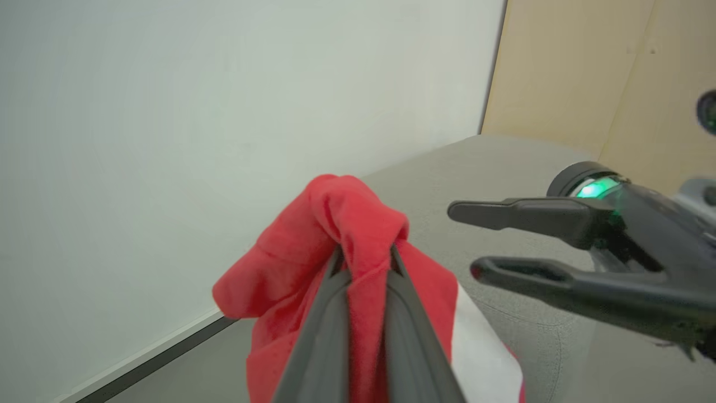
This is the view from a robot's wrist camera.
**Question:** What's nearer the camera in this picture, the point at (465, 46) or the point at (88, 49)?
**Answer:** Of the point at (465, 46) and the point at (88, 49), the lower depth value goes to the point at (88, 49).

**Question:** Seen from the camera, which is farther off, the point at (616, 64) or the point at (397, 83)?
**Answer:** Comparing how far the point at (616, 64) and the point at (397, 83) are from the camera, the farther is the point at (616, 64).

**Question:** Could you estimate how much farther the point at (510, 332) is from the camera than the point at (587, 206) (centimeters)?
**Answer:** The point at (510, 332) sits deeper in the scene than the point at (587, 206), by 20.6 centimeters.

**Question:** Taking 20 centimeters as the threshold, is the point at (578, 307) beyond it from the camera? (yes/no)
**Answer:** No

